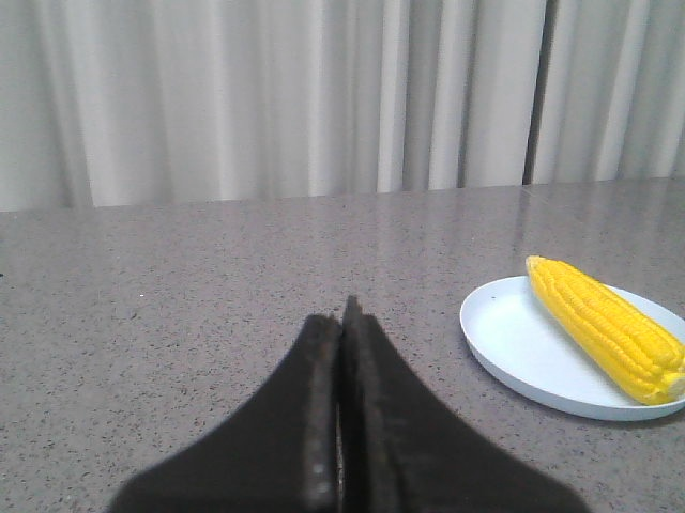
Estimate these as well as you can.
The distance from the camera to pixel x=88, y=142 is 28.6 in.
Between pixel x=335, y=150 and pixel x=297, y=467, the object deeper in the scene is pixel x=335, y=150.
Along the camera's viewing axis, pixel x=547, y=251 is 23.9 in out.
The range from the camera to pixel x=543, y=224 is 27.0 in.
Pixel x=67, y=152 lies at roughly 29.2 in from the camera.
A straight line from pixel x=543, y=224 to pixel x=547, y=251 would be 3.5 in long.
In this image, the depth of pixel x=174, y=265 is roughly 22.7 in.
